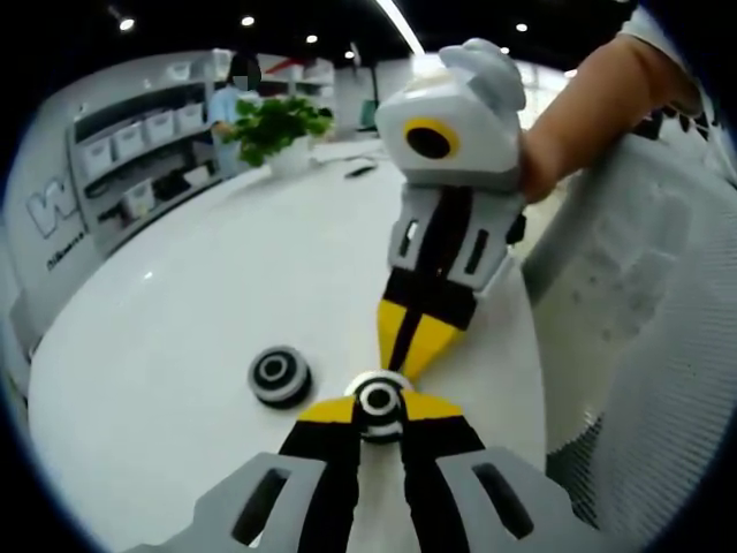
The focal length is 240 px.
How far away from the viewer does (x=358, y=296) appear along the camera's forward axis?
0.221 meters

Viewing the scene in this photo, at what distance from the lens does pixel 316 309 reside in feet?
0.696

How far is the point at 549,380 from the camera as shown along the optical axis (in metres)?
0.869

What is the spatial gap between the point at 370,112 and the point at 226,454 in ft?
7.160

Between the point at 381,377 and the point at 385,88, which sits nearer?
the point at 381,377

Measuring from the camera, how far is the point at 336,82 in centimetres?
379.5

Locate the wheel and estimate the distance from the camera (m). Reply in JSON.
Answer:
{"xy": [378, 402], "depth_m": 0.127}

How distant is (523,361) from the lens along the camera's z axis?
14.7 centimetres

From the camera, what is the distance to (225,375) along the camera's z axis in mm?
158

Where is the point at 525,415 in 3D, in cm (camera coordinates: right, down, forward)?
(9.4, 8.1, 11.5)

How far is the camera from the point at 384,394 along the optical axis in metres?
0.127

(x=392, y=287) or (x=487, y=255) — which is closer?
(x=487, y=255)

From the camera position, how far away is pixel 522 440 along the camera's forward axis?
10.3 centimetres

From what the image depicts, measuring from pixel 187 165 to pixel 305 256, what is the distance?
275.7 centimetres

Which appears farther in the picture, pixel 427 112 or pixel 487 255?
pixel 487 255

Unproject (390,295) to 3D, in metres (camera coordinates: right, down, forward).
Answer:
(0.010, 0.007, 0.154)

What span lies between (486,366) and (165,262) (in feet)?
1.768

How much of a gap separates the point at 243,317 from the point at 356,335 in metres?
0.115
